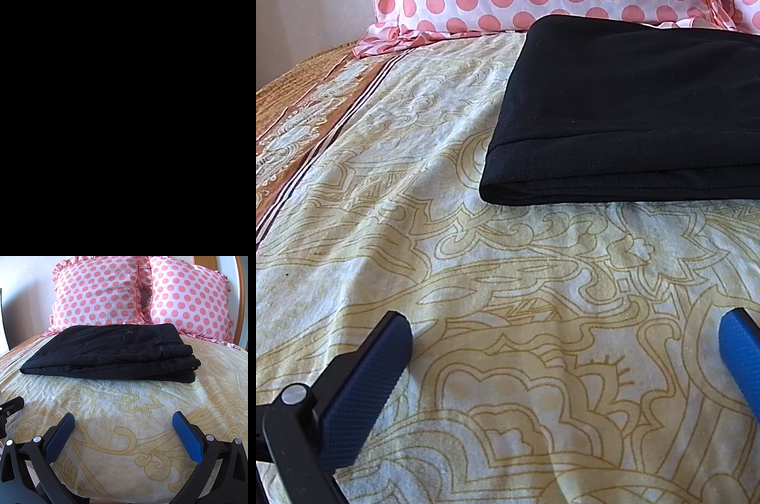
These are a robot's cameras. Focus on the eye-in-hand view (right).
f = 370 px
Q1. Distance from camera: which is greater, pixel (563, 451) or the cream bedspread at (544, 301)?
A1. The cream bedspread at (544, 301).

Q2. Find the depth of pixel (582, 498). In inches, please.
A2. 3.2 inches.

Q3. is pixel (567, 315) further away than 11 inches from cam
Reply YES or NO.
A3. NO.

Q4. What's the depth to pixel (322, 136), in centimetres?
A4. 25.5 centimetres.

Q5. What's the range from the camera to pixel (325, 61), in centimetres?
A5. 45.1 centimetres.

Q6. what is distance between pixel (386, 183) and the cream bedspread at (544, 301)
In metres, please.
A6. 0.115 metres.

